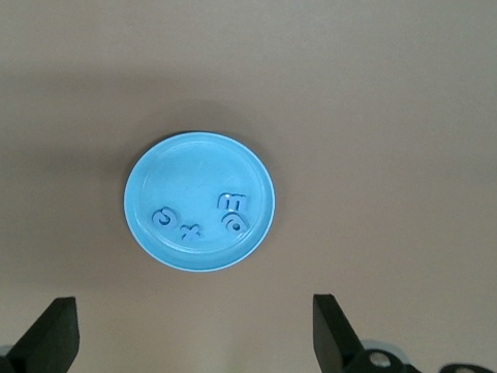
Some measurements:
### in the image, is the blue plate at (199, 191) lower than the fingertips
No.

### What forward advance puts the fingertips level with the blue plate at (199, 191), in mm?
378mm.

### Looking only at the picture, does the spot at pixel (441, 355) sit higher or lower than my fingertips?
Lower.

